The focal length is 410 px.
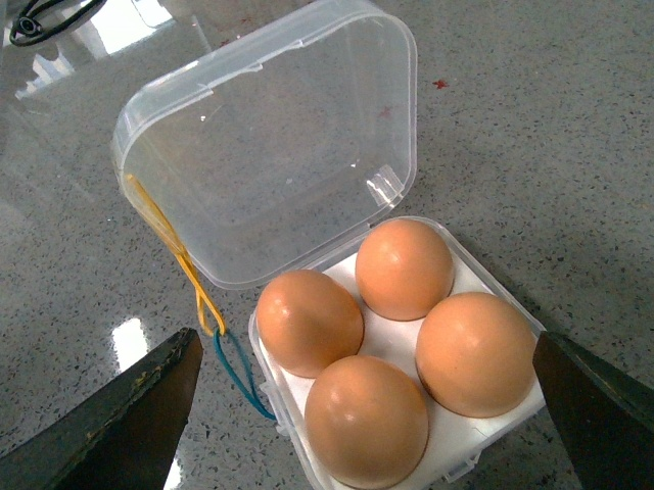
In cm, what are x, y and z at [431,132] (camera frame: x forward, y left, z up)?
(28.2, -7.2, 8.2)

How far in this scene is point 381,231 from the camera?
165 millimetres

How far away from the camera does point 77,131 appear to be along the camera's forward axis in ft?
1.376

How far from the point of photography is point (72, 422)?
6.6 cm

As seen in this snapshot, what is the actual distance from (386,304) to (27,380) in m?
0.221

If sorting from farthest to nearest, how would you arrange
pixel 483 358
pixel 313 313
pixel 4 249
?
pixel 4 249, pixel 313 313, pixel 483 358

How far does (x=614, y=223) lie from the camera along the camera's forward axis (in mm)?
202

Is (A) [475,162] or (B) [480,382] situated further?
(A) [475,162]

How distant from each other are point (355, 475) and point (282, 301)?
0.064m

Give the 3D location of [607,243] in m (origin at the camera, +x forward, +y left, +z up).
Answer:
(0.197, -0.136, 0.003)

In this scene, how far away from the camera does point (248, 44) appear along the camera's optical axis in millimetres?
113

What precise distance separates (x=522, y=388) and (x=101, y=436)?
0.118m

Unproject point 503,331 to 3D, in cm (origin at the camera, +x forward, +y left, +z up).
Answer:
(12.7, -5.5, -2.6)

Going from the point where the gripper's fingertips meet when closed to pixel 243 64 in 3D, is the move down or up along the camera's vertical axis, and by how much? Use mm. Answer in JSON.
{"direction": "up", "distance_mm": 73}

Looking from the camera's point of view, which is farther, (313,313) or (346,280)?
(346,280)

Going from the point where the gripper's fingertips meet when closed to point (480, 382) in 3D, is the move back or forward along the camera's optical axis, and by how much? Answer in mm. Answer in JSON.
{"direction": "forward", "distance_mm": 26}

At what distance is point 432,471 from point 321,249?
0.347 feet

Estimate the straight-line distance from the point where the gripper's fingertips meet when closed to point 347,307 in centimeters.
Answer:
6.2

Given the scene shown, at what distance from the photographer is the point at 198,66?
11.2 cm

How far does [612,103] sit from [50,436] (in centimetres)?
31.6

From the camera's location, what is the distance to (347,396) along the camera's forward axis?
0.129 meters

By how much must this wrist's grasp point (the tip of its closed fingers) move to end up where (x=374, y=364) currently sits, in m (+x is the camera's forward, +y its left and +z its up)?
(0.038, -0.008, -0.017)

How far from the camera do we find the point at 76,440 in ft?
0.204

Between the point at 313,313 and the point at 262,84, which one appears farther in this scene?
the point at 313,313

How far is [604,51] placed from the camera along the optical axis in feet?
0.936

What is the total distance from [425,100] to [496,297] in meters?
0.213

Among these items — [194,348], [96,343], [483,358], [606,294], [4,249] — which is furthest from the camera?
[4,249]
